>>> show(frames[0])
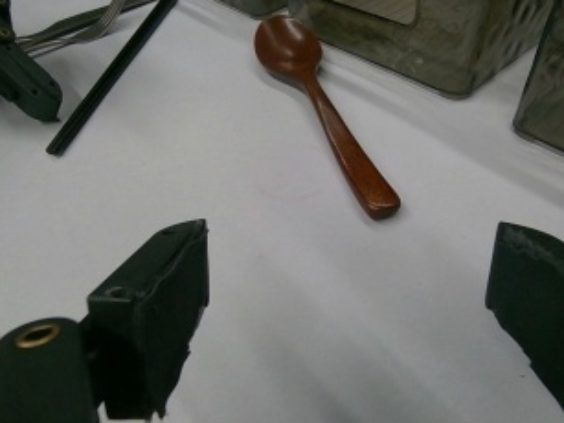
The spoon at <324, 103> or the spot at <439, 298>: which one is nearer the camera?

the spot at <439, 298>

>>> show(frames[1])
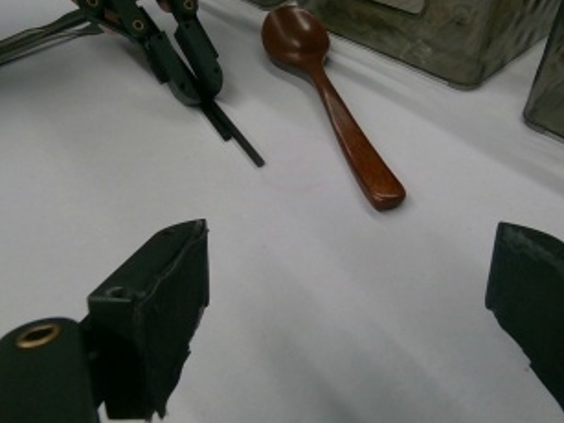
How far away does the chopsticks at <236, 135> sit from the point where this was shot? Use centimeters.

21.8 cm

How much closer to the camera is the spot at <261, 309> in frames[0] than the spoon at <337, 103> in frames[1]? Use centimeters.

5.8 cm

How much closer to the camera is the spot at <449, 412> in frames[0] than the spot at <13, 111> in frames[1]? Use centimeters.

15.8 cm

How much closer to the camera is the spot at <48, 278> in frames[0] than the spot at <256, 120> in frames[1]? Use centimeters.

4.8 cm

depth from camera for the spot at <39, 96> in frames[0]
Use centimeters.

24.2 cm

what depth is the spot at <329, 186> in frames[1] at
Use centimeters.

18.3 cm

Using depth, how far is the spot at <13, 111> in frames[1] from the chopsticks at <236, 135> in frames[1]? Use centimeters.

16.6 cm

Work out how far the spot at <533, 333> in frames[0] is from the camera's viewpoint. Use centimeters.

7.8 cm

